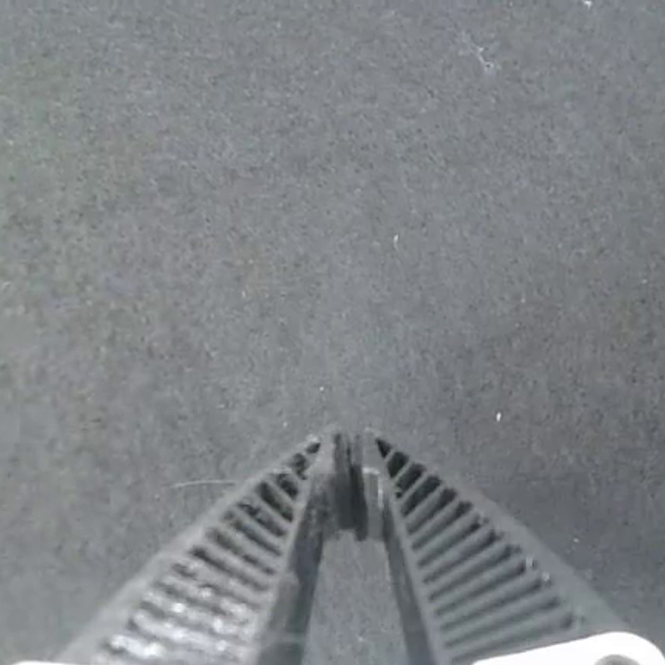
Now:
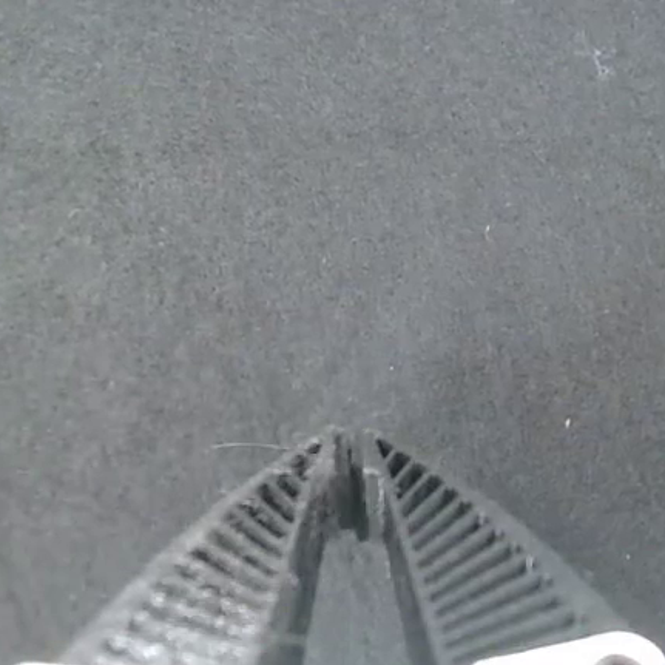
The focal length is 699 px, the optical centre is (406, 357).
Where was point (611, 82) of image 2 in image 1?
[498, 76]
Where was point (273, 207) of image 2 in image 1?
[189, 250]
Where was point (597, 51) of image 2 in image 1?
[480, 48]
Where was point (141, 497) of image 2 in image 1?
[99, 549]
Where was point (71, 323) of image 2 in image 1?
[15, 391]
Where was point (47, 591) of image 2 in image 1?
[24, 651]
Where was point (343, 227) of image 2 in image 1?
[258, 259]
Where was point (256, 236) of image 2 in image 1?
[177, 281]
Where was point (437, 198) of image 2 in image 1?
[344, 216]
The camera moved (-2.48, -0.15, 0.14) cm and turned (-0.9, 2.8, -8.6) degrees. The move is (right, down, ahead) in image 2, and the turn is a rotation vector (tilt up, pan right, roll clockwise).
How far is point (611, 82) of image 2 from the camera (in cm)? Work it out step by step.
Match in image 1: (498, 76)
Lens distortion: small
Corrected for the turn = (498, 76) rotated by (0.9, -2.8, 8.6) degrees = (506, 80)
Parallax in x = 506 − 611 = -105 px
Pixels from centre = 506 − 406 = 100 px
Depth = (focal length × move right − pixels from centre × move ahead) / parallax = (699 × (-2.48) − 100 × 0.14) / (-105) = (-1733.52 − 14) / (-105) = -1747.52 / (-105) = 16.6 cm
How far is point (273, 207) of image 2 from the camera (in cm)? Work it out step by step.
Match in image 1: (189, 250)
Lens distortion: small
Corrected for the turn = (189, 250) rotated by (0.9, -2.8, 8.6) degrees = (170, 202)
Parallax in x = 170 − 273 = -103 px
Pixels from centre = 170 − 406 = -236 px
Depth = (focal length × move right − pixels from centre × move ahead) / parallax = (699 × (-2.48) − (-236) × 0.14) / (-103) = (-1733.52 − (-33.04)) / (-103) = -1700.48 / (-103) = 16.5 cm
